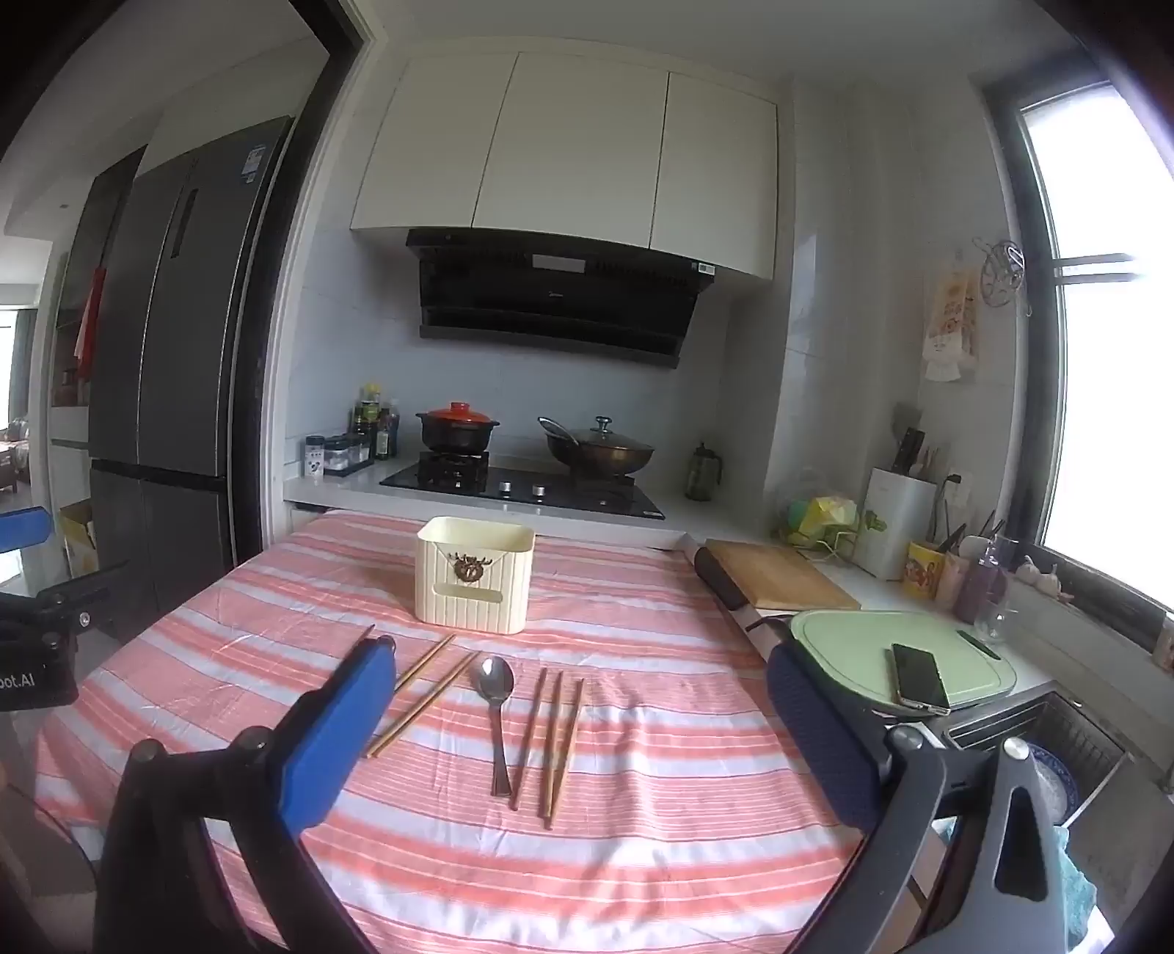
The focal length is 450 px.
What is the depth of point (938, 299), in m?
0.769
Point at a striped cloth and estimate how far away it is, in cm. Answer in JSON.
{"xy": [695, 836], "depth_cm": 29.9}
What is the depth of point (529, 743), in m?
0.399
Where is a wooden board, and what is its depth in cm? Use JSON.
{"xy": [776, 577], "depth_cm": 74.8}
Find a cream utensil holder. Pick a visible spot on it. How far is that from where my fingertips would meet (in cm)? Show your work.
Where the fingertips would meet: pixel (582, 631), depth ≈ 12.9 cm
Cream utensil holder: pixel (470, 564), depth ≈ 57.5 cm
Forward = object depth - fingertip depth = 57.5 - 12.9 = 44.6 cm
Right of the fingertips ≈ -14.2 cm
Down from the fingertips ≈ 3.8 cm
Straight-line distance = √(forward² + right² + down²) = √(44.6² + (-14.2)² + 3.8²) = 47.0 cm
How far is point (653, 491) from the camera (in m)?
1.523
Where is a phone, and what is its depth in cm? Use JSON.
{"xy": [919, 680], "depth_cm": 40.9}
